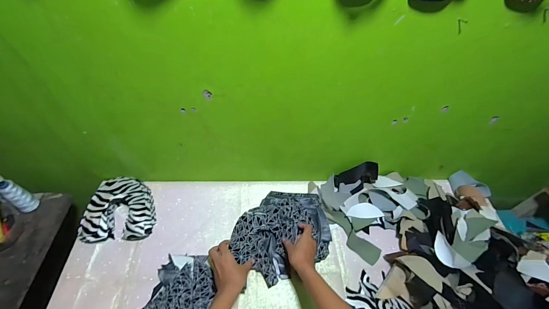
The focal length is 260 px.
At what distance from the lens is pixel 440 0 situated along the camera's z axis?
0.436 m

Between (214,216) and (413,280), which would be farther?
(214,216)

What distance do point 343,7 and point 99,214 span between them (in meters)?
0.744

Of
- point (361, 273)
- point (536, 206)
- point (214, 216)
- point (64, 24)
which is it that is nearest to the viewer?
point (64, 24)

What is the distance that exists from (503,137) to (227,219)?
81.3 centimetres

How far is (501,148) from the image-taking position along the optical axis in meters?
0.783

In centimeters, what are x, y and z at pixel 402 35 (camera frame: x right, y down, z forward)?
(24.3, -22.5, 50.2)

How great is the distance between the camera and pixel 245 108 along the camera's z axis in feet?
2.034

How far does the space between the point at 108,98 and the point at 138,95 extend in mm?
69

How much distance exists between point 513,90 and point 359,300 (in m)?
0.623

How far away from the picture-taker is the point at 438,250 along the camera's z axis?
63.8 centimetres

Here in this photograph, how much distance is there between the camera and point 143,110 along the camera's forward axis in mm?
615

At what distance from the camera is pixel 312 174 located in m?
0.810

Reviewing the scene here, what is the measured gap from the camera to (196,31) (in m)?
0.483

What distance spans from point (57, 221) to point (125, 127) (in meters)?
0.369

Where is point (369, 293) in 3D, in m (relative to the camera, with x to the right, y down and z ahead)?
(0.235, 0.345, 0.654)

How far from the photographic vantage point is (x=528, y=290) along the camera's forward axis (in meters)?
0.537

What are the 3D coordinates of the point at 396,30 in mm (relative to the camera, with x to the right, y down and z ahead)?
(226, -230, 490)

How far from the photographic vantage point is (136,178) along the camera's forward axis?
0.798 metres

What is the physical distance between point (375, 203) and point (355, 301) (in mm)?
269

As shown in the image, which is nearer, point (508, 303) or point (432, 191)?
point (508, 303)

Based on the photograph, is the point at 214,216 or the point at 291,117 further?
the point at 214,216

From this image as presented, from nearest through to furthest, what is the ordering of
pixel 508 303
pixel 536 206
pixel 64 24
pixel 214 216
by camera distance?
pixel 64 24
pixel 508 303
pixel 214 216
pixel 536 206
